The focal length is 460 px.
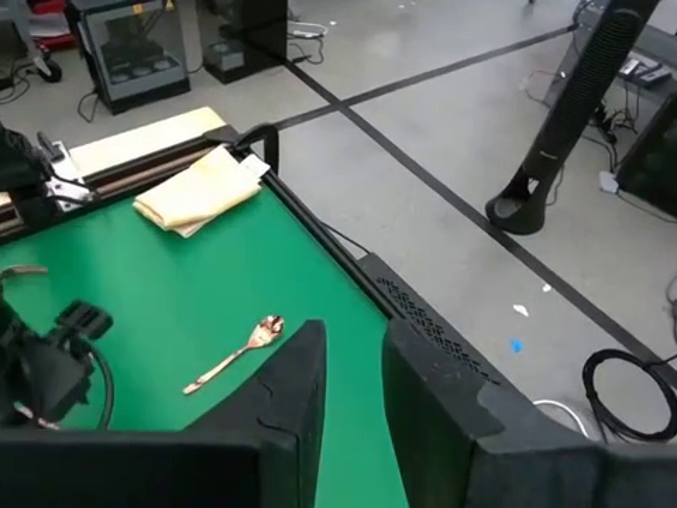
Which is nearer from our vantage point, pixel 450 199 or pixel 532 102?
pixel 450 199

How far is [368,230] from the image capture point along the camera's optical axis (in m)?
1.988

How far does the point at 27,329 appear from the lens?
0.383 metres

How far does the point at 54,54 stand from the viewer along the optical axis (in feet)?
8.838

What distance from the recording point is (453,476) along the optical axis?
6.6 cm

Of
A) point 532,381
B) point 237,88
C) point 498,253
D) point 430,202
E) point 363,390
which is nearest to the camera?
point 363,390

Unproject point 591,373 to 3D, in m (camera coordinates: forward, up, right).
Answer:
(1.488, -0.378, 0.799)

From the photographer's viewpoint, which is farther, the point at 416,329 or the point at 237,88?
the point at 237,88

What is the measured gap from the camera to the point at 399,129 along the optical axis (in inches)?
99.53

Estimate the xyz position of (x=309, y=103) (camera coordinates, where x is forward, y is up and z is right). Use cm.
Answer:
(262.6, 86.6, -17.1)

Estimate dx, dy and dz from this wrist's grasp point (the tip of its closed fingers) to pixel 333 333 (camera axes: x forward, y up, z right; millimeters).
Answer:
(545, -95, -12)

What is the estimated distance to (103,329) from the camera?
0.448m

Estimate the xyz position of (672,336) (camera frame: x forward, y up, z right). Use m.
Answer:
(1.773, -0.309, 1.244)

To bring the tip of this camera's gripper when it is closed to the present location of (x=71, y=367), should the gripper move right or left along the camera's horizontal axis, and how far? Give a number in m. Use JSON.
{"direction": "left", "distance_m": 0.234}

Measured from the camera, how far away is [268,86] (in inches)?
106.44

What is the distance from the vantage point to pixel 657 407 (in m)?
1.529

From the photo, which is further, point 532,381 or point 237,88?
point 237,88

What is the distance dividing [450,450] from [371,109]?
8.895 ft

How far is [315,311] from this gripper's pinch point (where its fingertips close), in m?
0.572

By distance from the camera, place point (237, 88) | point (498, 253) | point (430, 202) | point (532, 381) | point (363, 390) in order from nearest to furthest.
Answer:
point (363, 390)
point (532, 381)
point (498, 253)
point (430, 202)
point (237, 88)

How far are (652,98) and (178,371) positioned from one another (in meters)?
2.823

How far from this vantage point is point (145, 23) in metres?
2.232

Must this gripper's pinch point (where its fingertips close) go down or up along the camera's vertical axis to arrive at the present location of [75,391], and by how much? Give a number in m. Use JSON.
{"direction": "down", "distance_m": 0.098}

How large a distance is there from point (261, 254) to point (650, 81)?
268.5cm

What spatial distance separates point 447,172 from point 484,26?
1.902 metres

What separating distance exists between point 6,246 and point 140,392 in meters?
0.358

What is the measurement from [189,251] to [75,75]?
2.520m
